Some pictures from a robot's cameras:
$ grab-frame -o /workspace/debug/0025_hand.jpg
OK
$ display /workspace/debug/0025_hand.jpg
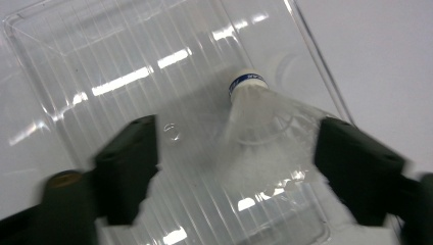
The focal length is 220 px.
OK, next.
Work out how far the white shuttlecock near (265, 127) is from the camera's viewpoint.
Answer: ~0.167 meters.
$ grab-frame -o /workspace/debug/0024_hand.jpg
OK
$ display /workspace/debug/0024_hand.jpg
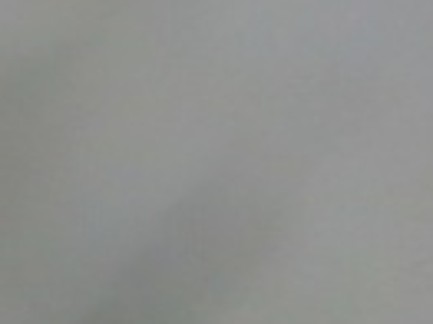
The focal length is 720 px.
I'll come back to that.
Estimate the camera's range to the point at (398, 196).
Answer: ~0.251 meters.
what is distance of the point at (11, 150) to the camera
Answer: ~0.231 meters.
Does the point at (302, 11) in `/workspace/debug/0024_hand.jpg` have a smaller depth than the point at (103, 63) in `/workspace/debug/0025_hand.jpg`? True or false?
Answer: False.
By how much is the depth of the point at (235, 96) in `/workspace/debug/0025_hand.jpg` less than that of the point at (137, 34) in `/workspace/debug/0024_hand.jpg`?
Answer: 0.098 meters.
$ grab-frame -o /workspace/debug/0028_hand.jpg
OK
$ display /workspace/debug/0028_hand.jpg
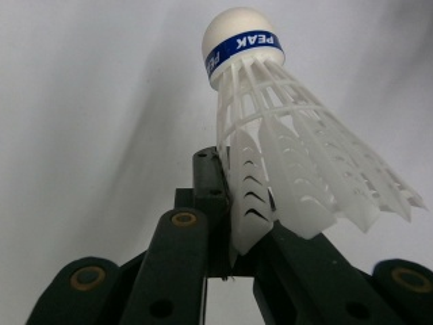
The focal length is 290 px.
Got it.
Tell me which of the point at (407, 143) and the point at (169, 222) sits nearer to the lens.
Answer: The point at (169, 222).
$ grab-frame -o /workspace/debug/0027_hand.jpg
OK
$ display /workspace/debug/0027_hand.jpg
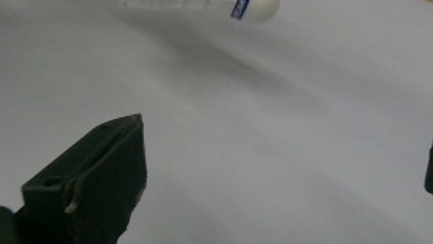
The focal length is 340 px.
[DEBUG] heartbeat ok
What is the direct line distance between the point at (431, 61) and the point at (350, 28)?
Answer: ~0.077 meters.
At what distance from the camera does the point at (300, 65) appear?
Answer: ~0.258 meters.
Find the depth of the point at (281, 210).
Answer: ~0.166 meters.
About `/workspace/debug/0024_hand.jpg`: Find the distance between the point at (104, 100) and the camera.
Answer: ~0.245 meters.
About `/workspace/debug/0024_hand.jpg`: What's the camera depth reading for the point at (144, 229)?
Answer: ~0.229 meters.
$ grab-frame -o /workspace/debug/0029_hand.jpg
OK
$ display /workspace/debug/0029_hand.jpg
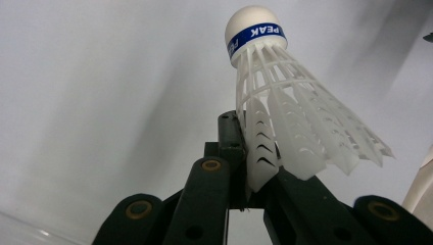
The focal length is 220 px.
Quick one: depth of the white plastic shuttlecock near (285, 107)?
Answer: ~0.083 meters.
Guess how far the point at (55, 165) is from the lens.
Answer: ~0.216 meters.
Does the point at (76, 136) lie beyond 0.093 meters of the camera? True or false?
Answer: True.
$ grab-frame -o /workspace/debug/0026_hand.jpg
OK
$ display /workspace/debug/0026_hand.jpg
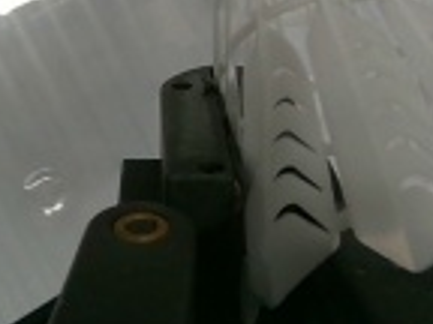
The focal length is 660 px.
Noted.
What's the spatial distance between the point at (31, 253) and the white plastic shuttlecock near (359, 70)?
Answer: ~0.132 meters.
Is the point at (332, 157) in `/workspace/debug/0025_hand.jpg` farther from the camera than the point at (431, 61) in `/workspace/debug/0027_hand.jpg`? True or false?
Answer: False.
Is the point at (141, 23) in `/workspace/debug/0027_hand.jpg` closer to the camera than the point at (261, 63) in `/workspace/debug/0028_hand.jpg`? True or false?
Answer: False.
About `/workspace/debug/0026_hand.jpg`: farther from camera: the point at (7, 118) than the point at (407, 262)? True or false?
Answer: True.
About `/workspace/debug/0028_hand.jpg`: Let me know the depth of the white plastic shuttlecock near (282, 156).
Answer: ~0.083 meters.
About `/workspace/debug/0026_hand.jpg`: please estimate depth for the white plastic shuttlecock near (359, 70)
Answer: ~0.083 meters.
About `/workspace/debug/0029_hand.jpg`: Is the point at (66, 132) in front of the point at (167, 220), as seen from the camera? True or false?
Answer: False.
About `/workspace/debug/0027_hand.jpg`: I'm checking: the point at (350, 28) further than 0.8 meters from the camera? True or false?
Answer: False.
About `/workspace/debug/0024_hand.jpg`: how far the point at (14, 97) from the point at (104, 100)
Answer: ~0.030 meters.
